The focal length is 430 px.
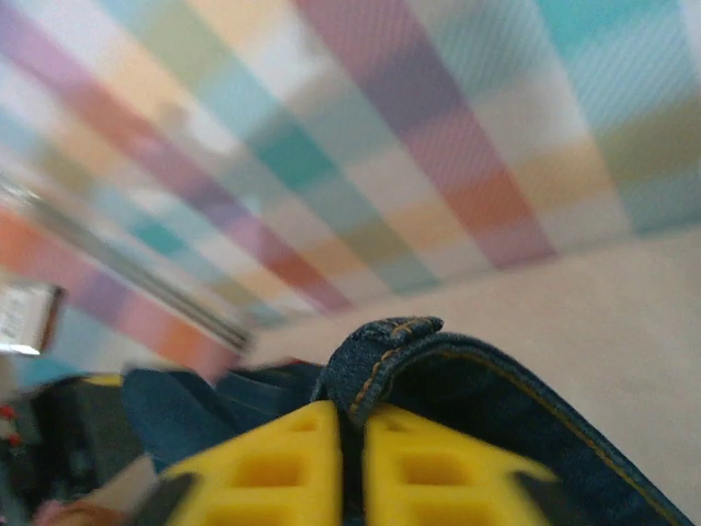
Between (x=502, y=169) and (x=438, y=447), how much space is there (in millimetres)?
470

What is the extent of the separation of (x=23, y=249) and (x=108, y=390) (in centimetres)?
62.3

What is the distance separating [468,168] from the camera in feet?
1.631

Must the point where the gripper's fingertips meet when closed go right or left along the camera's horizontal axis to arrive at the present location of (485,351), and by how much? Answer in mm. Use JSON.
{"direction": "right", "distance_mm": 31}

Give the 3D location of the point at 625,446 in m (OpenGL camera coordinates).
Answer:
(0.257, -0.167, -0.391)

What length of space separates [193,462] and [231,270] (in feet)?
2.429

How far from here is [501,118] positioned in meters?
0.441

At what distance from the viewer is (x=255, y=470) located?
0.070m

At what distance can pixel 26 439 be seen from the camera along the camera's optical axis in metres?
0.220

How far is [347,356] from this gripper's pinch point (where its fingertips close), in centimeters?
1.5

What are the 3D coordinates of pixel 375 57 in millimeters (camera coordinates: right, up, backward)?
(29, 203, -419)

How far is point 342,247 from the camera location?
2.171ft

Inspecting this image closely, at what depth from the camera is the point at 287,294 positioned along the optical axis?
807mm

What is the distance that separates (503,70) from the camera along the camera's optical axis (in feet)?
1.320

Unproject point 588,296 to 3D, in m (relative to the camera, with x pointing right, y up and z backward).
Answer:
(0.283, -0.037, -0.497)

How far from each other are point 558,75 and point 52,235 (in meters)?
0.804

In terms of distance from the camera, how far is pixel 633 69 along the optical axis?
377 mm

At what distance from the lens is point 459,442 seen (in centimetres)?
7.2

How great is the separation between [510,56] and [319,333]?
1.784ft

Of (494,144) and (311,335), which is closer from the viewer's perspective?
(494,144)

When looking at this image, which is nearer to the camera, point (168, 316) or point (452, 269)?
point (452, 269)

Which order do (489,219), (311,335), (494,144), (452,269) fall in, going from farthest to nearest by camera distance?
(311,335), (452,269), (489,219), (494,144)

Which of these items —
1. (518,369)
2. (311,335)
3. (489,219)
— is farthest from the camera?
(311,335)

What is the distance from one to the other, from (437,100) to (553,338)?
0.298 meters

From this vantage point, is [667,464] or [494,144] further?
[494,144]

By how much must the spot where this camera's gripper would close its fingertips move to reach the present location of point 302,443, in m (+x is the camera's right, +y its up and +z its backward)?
(-0.009, 0.005, 0.020)

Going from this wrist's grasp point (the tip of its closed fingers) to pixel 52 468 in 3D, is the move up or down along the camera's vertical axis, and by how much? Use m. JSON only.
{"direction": "down", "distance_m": 0.077}
